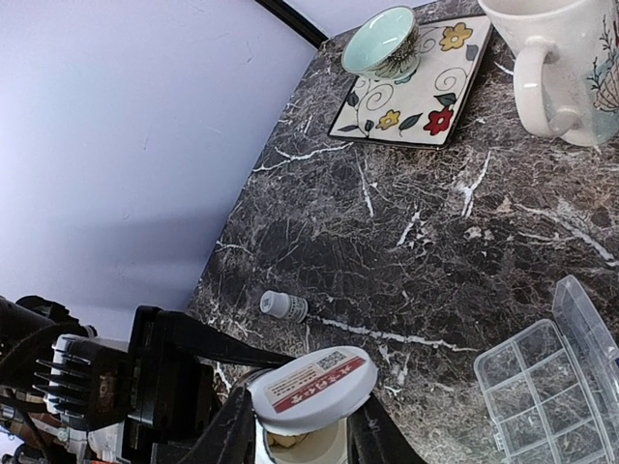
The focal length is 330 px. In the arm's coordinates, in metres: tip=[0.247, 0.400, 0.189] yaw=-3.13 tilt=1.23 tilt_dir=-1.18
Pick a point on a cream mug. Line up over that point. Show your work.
Cream mug: at (548, 82)
Going straight down, the gripper lands at: (301, 401)
Offset right in the image ≈ 0.136 m
Offset up in the image ≈ 0.159 m
Image right, in the arm's axes = (cos(yaw), sin(yaw)) = (cos(-3.13), sin(-3.13)) = (-1.000, -0.012)
Image up, in the arm's axes = (-sin(yaw), cos(yaw)) = (0.012, -1.000)
Move = offset right × image right + offset up × image up = 0.136 × (-1.000, -0.012) + 0.159 × (0.012, -1.000) = (-0.134, -0.161) m
Goal = tip + move = (0.247, 0.400) + (-0.134, -0.161) = (0.113, 0.239) m
Distance to move = √((-0.134)² + (-0.161)²) = 0.209 m
Lined up before moving (within 0.02 m)? 0.209 ≥ 0.02, so no
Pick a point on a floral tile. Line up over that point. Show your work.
Floral tile: at (413, 110)
Going straight down, the gripper lands at: (301, 401)
Offset right in the image ≈ 0.019 m
Offset up in the image ≈ 0.311 m
Image right, in the arm's axes = (cos(yaw), sin(yaw)) = (cos(-3.13), sin(-3.13)) = (-1.000, -0.012)
Image up, in the arm's axes = (-sin(yaw), cos(yaw)) = (0.012, -1.000)
Move = offset right × image right + offset up × image up = 0.019 × (-1.000, -0.012) + 0.311 × (0.012, -1.000) = (-0.015, -0.311) m
Goal = tip + move = (0.247, 0.400) + (-0.015, -0.311) = (0.232, 0.089) m
Distance to move = √((-0.015)² + (-0.311)²) = 0.311 m
Lined up before moving (within 0.02 m)? 0.311 ≥ 0.02, so no
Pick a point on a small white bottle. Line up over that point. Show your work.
Small white bottle: at (286, 306)
Going straight down, the gripper lands at: (301, 401)
Offset right in the image ≈ -0.178 m
Offset up in the image ≈ 0.129 m
Image right, in the arm's axes = (cos(yaw), sin(yaw)) = (cos(-3.13), sin(-3.13)) = (-1.000, -0.012)
Image up, in the arm's axes = (-sin(yaw), cos(yaw)) = (0.012, -1.000)
Move = offset right × image right + offset up × image up = -0.178 × (-1.000, -0.012) + 0.129 × (0.012, -1.000) = (0.180, -0.127) m
Goal = tip + move = (0.247, 0.400) + (0.180, -0.127) = (0.427, 0.273) m
Distance to move = √(0.180² + (-0.127)²) = 0.220 m
Lined up before moving (within 0.02 m)? 0.220 ≥ 0.02, so no
